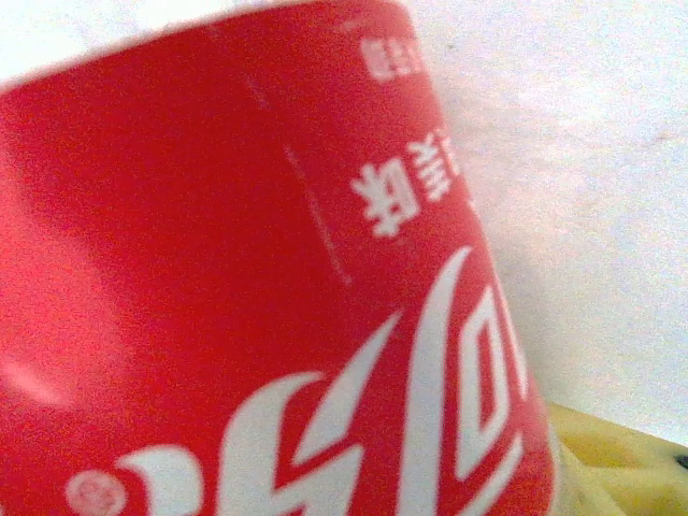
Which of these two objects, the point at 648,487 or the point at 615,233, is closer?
the point at 648,487

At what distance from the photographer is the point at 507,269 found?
86 millimetres

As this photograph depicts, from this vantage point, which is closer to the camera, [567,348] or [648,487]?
[648,487]

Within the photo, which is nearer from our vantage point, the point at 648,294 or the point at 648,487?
the point at 648,487

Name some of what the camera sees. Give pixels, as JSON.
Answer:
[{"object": "red-labelled bottle", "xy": [269, 280]}]

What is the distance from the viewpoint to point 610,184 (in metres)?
0.08

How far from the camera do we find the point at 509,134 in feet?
0.26

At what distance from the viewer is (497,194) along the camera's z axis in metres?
0.08

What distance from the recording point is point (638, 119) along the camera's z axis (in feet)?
0.25

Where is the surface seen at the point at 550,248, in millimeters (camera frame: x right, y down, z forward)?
(42, -2, 84)

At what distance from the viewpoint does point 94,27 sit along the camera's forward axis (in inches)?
3.06

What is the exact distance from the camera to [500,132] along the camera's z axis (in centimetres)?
7.8

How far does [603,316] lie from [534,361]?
0.02 meters

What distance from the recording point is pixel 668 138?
7.6 centimetres

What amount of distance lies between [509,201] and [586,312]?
0.096 ft

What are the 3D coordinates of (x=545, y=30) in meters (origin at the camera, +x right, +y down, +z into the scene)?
(0.035, -0.040, 0.073)

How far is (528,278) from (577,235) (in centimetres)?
1.2

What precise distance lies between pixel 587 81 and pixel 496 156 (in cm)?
2.0
